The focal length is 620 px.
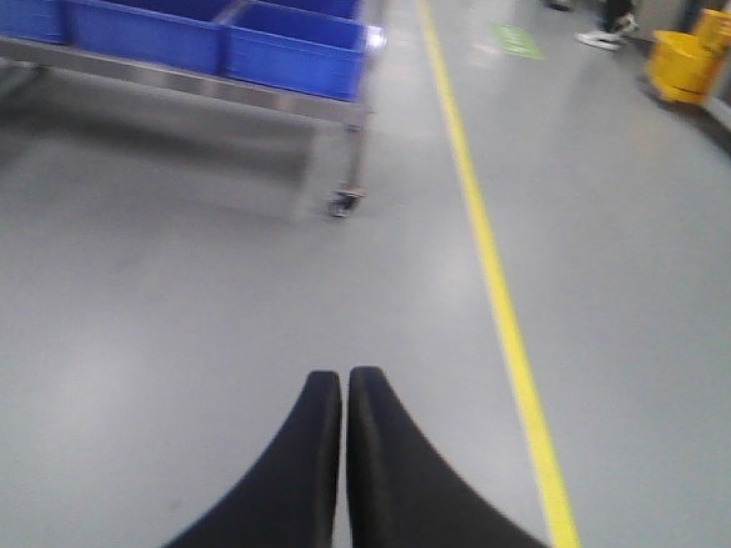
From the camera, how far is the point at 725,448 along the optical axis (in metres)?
1.556

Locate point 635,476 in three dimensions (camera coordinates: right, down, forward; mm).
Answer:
(605, 454, 1431)

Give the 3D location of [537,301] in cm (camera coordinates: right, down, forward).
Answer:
(52.4, 8.3, 190.5)

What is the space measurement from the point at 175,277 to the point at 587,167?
6.358ft

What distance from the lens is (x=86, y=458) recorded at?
1205 mm

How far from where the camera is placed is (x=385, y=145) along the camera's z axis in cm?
260.3

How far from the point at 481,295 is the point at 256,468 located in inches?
71.64

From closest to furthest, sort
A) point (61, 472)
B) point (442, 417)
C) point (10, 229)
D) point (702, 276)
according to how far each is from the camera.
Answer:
point (61, 472), point (442, 417), point (10, 229), point (702, 276)

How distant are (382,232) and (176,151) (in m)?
0.841

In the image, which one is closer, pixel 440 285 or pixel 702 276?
pixel 440 285

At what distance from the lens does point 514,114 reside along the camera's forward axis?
3.166 m

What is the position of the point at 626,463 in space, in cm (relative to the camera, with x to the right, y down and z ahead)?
(59.7, 43.4, 145.8)

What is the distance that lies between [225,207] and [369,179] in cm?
59.3

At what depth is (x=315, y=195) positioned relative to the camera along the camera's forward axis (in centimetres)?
216.9

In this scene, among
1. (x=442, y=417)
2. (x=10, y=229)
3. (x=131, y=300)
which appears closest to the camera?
(x=442, y=417)

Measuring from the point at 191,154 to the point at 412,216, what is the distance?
0.847 m

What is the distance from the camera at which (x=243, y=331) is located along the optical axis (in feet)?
5.126

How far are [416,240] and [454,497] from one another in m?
1.985

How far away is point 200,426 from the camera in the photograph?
4.311 ft

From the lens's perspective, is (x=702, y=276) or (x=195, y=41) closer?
(x=195, y=41)

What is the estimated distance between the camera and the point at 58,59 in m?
1.825

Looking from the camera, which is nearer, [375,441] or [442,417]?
[375,441]

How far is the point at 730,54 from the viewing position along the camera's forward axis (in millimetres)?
3308
